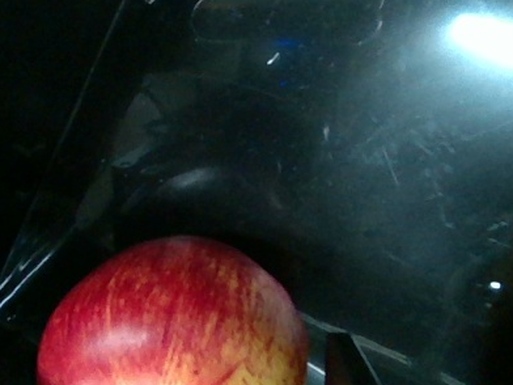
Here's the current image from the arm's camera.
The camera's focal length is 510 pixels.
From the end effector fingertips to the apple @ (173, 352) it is 6cm.
